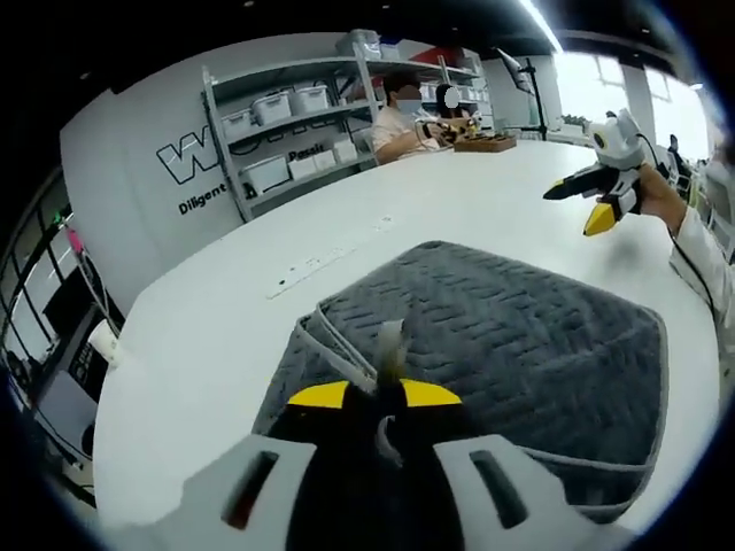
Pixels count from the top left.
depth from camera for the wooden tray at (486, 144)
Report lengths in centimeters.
About 92.1 centimeters.

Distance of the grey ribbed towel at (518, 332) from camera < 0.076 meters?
no

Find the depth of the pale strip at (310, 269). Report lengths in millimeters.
Approximately 358 millimeters.

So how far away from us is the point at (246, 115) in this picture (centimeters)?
It's 152.4 centimeters away.

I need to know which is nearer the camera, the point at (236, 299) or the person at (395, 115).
Going with the point at (236, 299).

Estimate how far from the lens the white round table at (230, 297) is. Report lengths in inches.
It's about 13.9 inches away.

